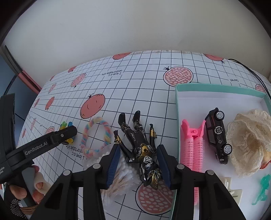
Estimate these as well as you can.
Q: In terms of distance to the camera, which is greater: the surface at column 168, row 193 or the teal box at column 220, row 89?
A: the teal box at column 220, row 89
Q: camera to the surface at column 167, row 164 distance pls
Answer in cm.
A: 7.8 cm
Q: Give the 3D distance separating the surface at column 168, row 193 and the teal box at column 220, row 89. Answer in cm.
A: 19.1 cm
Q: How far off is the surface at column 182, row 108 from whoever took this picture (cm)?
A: 15.2 cm
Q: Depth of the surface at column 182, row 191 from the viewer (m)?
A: 0.045 m
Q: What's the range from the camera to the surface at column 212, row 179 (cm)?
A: 4.8 cm
